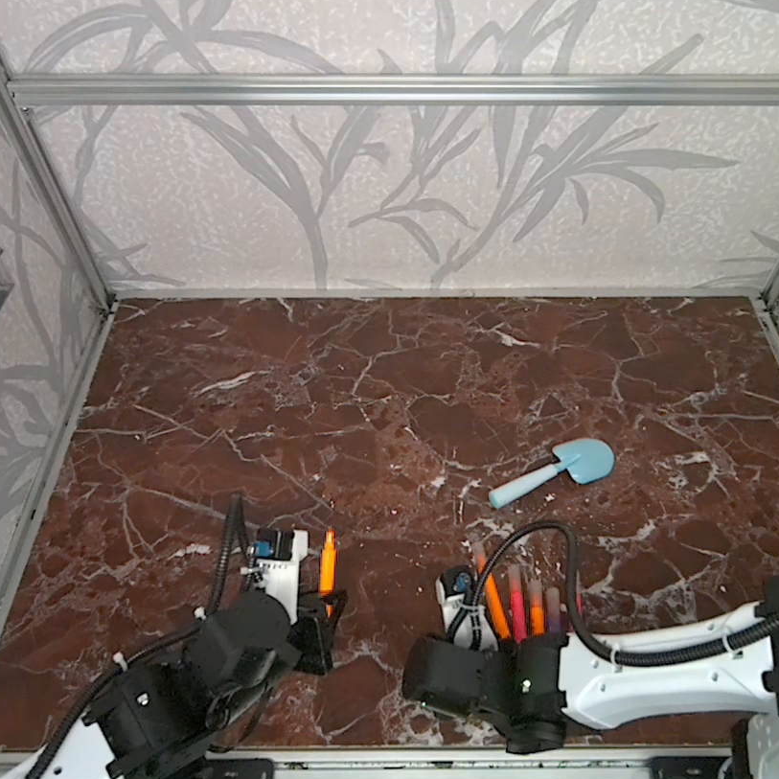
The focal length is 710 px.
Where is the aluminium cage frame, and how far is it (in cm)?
(461, 774), 78.1 cm
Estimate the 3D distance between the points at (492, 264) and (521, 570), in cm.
54.5
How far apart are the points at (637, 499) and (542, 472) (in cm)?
13.6
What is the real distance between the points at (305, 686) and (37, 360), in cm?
64.7
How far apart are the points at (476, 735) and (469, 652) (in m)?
0.224
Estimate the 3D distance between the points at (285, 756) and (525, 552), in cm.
37.9
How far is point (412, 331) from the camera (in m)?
1.191
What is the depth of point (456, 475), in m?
1.016
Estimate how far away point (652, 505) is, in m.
0.986
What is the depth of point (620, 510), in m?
0.978
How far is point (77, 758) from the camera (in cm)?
54.4
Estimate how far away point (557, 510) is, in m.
0.978
